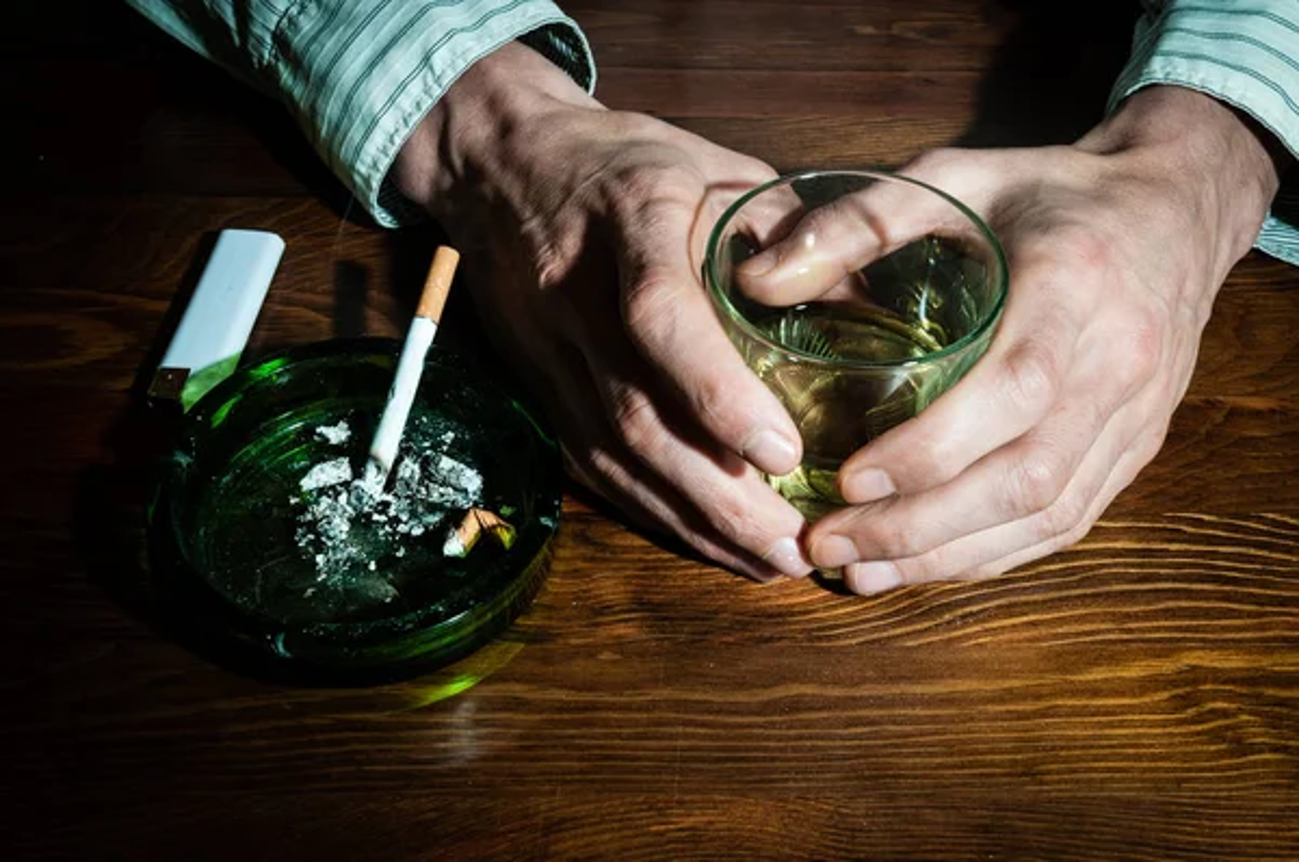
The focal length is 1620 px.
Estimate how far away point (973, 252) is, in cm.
45.9
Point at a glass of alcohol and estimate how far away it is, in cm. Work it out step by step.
Position in the image: (851, 306)
Opposite edges: (808, 514), (882, 172)
Apparent span = sqrt((882 - 808)**2 + (514 - 172)**2) = 350 px
Actual span ~ 10.3 cm
Depth = focal length * actual span / apparent span = 1620 * 10.3 / 350 = 47.7 cm
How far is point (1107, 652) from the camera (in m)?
0.490
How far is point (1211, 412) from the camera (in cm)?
55.0
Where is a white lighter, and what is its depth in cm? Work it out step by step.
Position in the image: (217, 317)
Opposite edges: (174, 399), (263, 232)
Apparent span = sqrt((263 - 174)**2 + (399 - 232)**2) = 189 px
Actual span ~ 6.6 cm
Depth = focal length * actual span / apparent span = 1620 * 6.6 / 189 = 56.6 cm
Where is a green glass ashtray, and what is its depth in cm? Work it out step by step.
Position in the image: (345, 540)
Opposite edges: (150, 527), (557, 497)
Apparent span = sqrt((557 - 150)**2 + (527 - 497)**2) = 408 px
Actual span ~ 12.2 cm
Depth = focal length * actual span / apparent span = 1620 * 12.2 / 408 = 48.4 cm
